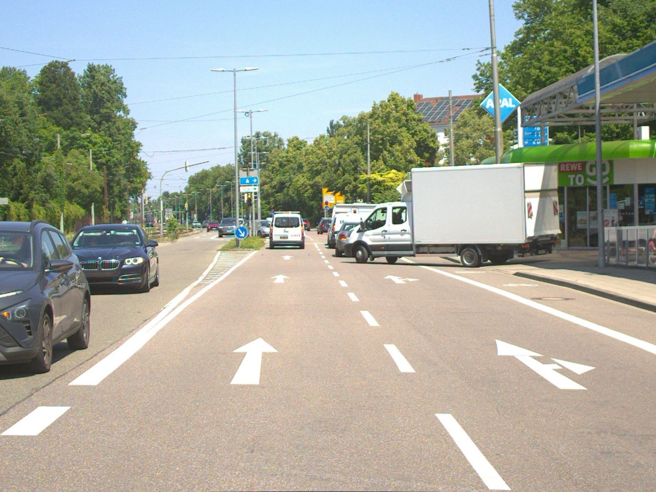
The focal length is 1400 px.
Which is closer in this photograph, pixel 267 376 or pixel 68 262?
pixel 267 376

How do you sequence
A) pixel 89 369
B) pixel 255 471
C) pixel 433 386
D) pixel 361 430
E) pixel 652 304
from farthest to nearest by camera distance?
pixel 652 304
pixel 89 369
pixel 433 386
pixel 361 430
pixel 255 471

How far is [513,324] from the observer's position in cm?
2004

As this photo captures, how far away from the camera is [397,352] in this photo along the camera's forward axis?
15735 millimetres

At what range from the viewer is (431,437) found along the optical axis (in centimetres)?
982

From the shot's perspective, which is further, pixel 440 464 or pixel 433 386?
pixel 433 386

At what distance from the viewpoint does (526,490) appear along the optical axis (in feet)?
25.9

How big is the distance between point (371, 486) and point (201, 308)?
15111 millimetres

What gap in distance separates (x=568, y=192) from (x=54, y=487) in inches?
1570

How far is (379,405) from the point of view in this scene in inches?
444

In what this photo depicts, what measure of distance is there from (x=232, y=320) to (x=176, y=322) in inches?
32.5

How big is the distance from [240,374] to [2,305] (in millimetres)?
2340

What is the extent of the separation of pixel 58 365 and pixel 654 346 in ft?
24.7

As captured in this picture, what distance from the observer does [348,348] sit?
1627cm

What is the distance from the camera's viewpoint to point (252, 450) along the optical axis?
29.9 ft

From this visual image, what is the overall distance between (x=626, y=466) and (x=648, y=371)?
5.85 meters

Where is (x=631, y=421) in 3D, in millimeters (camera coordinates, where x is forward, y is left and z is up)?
(10790, -2323, -1337)

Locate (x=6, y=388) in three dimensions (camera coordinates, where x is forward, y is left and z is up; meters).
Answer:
(12.34, 2.83, -1.25)

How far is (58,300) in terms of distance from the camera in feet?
44.2

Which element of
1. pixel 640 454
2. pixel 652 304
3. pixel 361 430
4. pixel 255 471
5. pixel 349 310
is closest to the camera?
pixel 255 471

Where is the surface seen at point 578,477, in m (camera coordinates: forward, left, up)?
(8.35, -1.49, -1.36)

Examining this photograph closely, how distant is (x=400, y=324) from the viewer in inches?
779

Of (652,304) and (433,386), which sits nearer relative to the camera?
(433,386)
